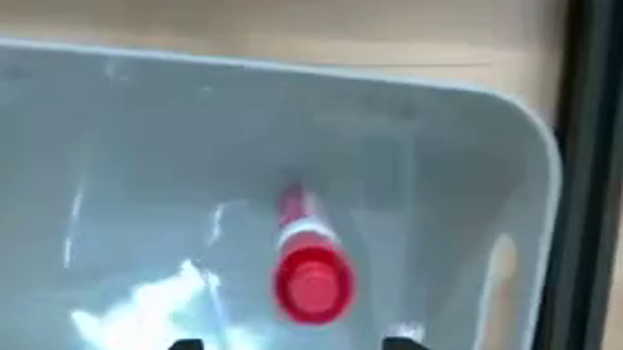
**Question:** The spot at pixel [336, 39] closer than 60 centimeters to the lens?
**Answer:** yes

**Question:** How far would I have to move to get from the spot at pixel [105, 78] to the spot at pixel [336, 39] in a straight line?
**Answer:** 8.5 centimeters

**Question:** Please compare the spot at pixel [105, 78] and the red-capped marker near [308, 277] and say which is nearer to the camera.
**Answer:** the red-capped marker near [308, 277]

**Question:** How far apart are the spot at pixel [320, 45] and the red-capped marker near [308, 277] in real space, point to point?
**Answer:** 13.6 centimeters

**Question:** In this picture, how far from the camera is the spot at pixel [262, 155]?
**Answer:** 27.3 centimeters

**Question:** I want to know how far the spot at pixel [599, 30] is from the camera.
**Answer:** 26.0 centimeters

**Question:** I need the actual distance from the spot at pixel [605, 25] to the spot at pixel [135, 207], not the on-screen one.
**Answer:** 17.7 centimeters

